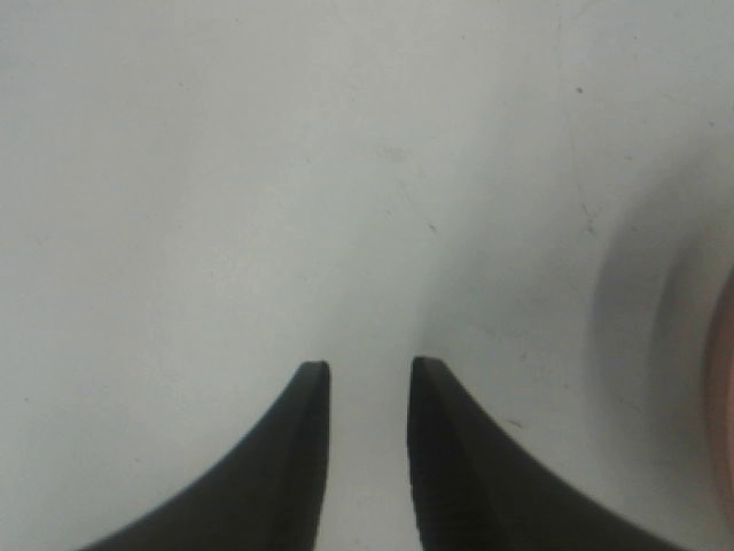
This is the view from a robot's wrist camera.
### For the log: distance between pixel (255,85) and pixel (556,496) in cm? Roughly is fine. Return JSON.
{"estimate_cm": 20}

### I need to know: is pixel (274,255) nearer the camera than pixel (556,496) is? Return JSON.
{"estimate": false}

### What is the true 3D distance from pixel (641,269) to pixel (274,255) in cm? Roughly is fine. Return JSON.
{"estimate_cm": 14}

### What is the depth value of pixel (653,160) in cm? Roughly is fine. Return JSON.
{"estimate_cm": 22}

### How do pixel (255,85) and pixel (439,502) compare, which is closer to the camera? Return JSON.
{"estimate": "pixel (439,502)"}

